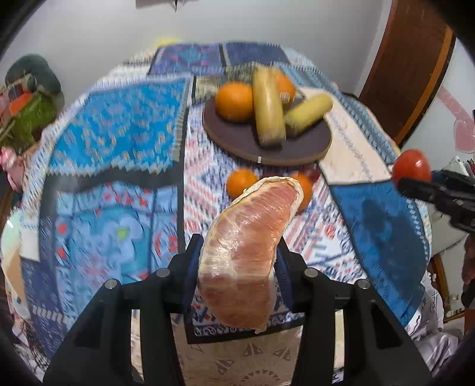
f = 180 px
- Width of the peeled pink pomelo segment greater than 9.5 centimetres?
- No
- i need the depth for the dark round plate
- ~22.8 centimetres
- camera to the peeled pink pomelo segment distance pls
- ~8.7 centimetres
